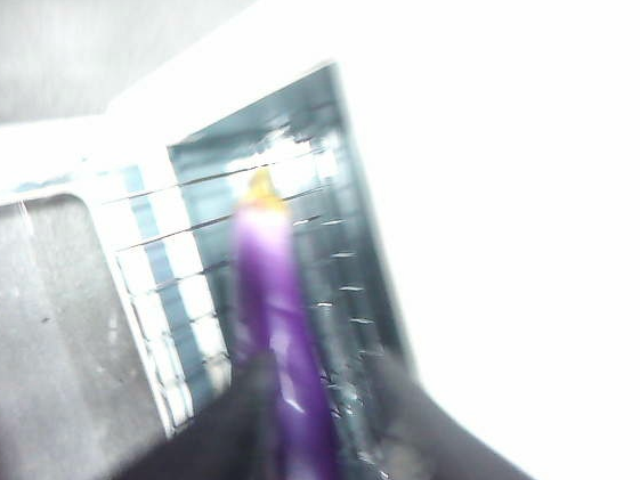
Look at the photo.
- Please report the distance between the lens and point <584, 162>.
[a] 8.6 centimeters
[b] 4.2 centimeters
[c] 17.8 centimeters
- [c]
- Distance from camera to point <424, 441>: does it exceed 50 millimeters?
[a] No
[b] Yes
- [b]
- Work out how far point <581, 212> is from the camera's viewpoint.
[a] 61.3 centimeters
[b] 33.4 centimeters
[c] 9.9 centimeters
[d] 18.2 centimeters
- [d]
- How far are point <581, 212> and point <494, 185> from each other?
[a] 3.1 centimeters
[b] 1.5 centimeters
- [a]
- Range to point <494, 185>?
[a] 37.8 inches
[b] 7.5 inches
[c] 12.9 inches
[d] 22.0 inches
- [b]
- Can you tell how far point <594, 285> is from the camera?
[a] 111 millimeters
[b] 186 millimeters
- [b]
